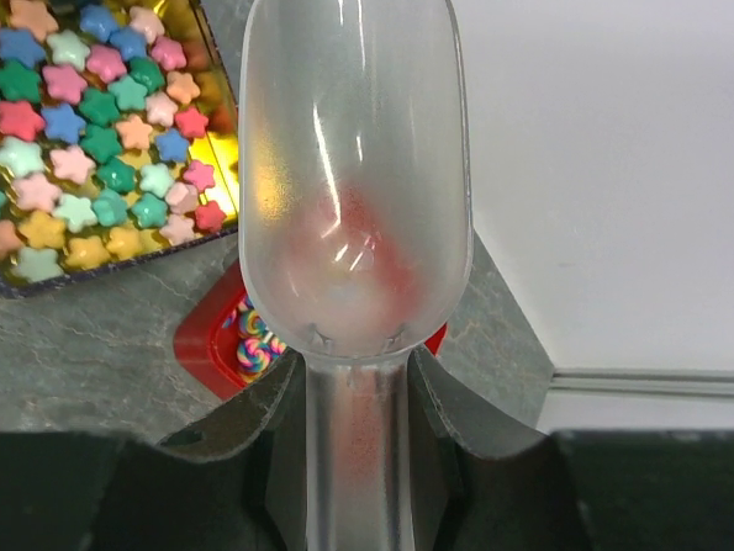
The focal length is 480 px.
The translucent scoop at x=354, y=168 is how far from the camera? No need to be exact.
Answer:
~13 cm
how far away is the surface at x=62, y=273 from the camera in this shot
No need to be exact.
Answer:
~29 cm
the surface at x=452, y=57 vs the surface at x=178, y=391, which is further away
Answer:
the surface at x=178, y=391
